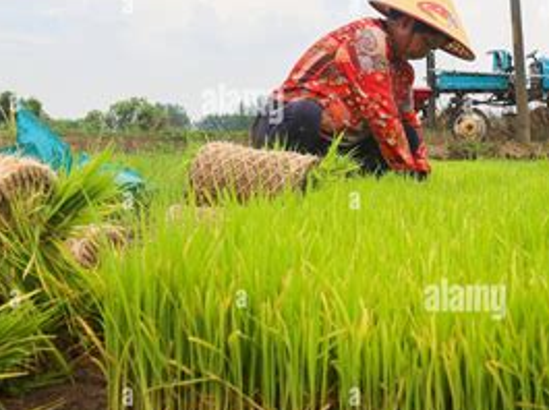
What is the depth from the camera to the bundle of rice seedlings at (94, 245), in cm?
222.3
